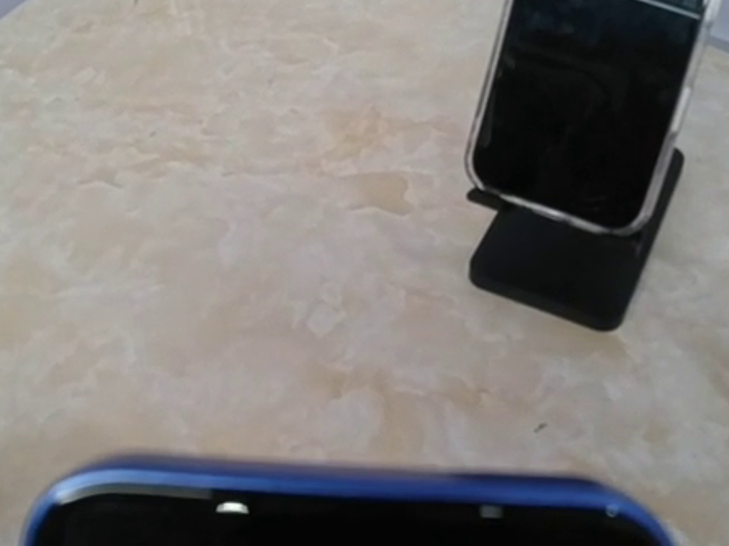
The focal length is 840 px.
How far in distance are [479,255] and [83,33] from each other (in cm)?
32.2

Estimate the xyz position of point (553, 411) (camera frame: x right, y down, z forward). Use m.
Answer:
(0.075, 0.055, 0.327)

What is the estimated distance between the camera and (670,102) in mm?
292

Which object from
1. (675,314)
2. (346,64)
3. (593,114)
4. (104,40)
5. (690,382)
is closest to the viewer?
(593,114)

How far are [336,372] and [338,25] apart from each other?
247 millimetres

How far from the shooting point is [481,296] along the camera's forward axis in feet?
1.20

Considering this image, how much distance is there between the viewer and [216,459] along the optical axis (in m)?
0.33

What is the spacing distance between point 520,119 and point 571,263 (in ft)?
0.25

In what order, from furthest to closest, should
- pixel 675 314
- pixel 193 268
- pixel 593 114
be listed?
pixel 193 268
pixel 675 314
pixel 593 114

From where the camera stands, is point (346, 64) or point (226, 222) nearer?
point (226, 222)

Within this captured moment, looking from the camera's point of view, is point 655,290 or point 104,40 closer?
point 655,290

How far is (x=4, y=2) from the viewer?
0.61 metres

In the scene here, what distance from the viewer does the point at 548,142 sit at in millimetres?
317

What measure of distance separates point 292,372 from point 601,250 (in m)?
0.14

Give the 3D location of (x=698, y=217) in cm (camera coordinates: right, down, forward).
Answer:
(15.7, -2.7, 38.2)

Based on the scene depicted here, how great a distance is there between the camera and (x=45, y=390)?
0.35 meters

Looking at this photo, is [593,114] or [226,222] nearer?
[593,114]

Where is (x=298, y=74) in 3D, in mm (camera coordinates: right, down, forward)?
(-37, -113, 474)

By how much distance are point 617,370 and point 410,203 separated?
0.13 metres

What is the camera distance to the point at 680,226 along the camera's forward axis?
0.38 m

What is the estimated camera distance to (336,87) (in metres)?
0.46

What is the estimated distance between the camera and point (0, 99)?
494mm
